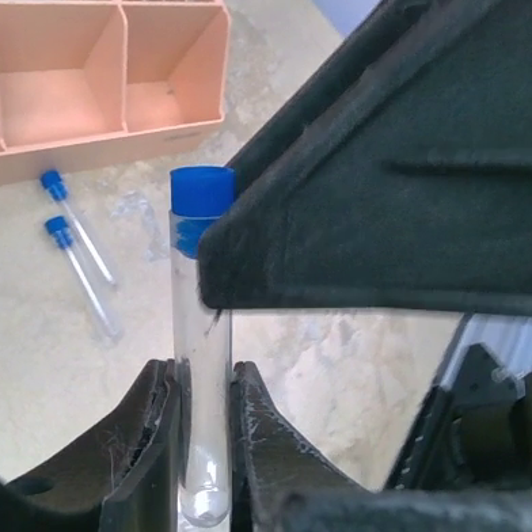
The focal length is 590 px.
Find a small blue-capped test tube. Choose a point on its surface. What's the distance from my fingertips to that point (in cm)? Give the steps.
Where the fingertips would meet: at (208, 375), depth ~ 14.8 cm
Small blue-capped test tube: at (52, 179), depth ~ 36.8 cm
Ahead = object depth - fingertip depth = 36.8 - 14.8 = 22.0 cm
Right of the fingertips ~ -11.0 cm
Down from the fingertips ~ -8.6 cm
Straight-line distance = sqrt(ahead**2 + right**2 + down**2) = sqrt(22.0**2 + (-11.0)**2 + (-8.6)**2) = 26.1 cm
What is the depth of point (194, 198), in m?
0.109
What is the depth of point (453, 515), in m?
0.032
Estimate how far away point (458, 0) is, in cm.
8.2
